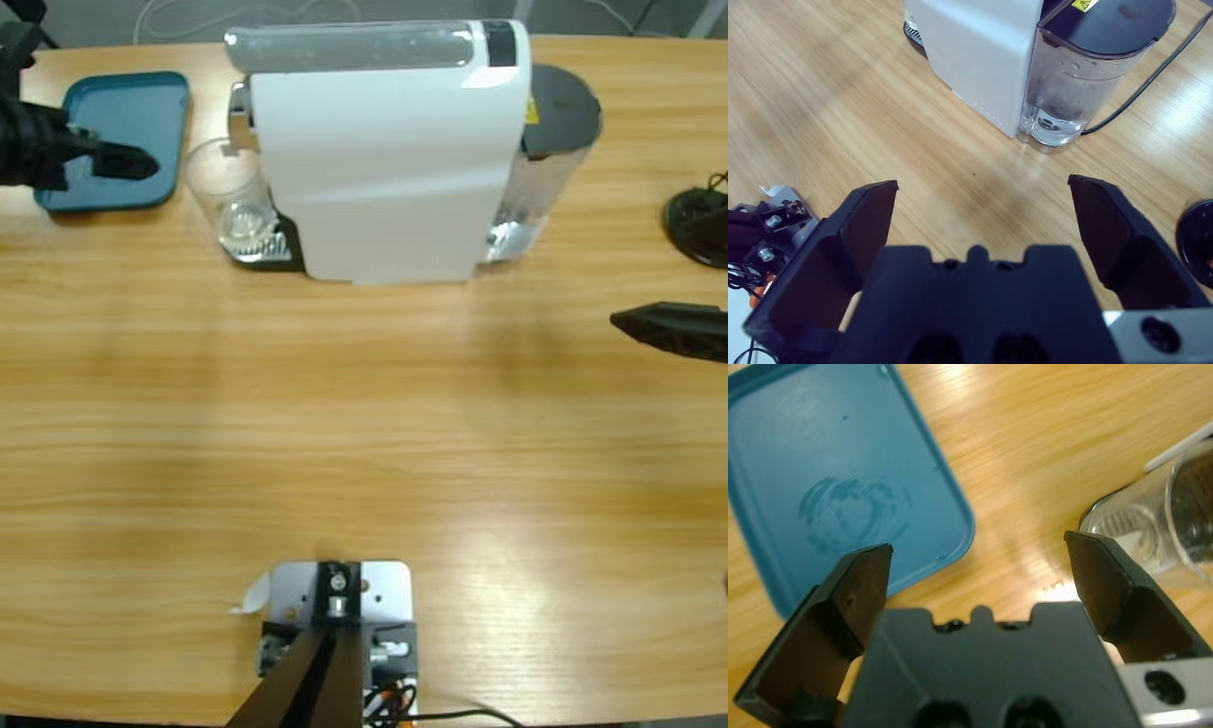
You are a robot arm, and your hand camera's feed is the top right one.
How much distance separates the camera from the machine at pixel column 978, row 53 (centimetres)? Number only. 22.5
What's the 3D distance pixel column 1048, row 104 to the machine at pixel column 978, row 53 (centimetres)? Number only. 8.7
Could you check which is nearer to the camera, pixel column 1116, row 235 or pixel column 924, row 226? pixel column 1116, row 235
